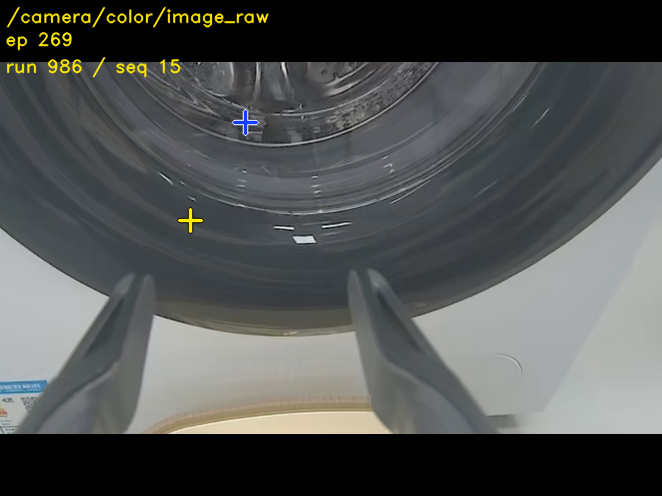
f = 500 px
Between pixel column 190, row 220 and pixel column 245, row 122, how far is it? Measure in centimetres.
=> 8
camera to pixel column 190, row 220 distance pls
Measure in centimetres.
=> 32
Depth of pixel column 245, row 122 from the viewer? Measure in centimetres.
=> 35
